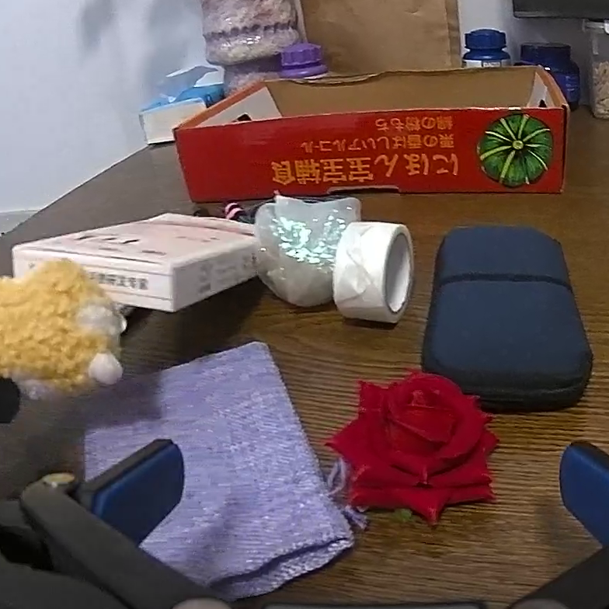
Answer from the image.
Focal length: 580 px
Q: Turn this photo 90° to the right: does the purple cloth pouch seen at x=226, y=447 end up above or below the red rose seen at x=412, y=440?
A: above
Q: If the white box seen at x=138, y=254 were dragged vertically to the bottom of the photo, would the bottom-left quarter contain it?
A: yes
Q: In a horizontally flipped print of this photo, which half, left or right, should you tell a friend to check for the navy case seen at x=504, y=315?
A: left
